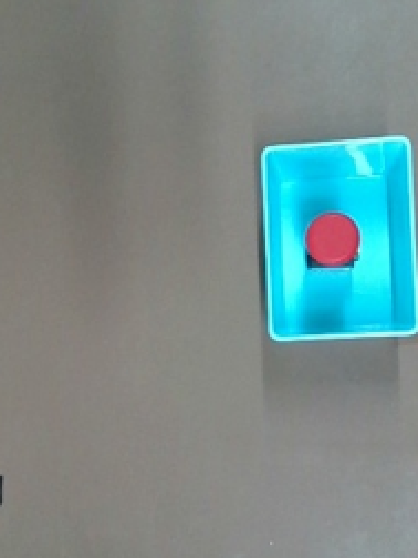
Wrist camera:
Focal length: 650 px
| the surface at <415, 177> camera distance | 54 cm |
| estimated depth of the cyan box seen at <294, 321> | 54 cm |
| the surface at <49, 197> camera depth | 59 cm |
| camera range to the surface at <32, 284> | 58 cm |
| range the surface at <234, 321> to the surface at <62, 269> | 16 cm |
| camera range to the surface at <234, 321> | 55 cm |
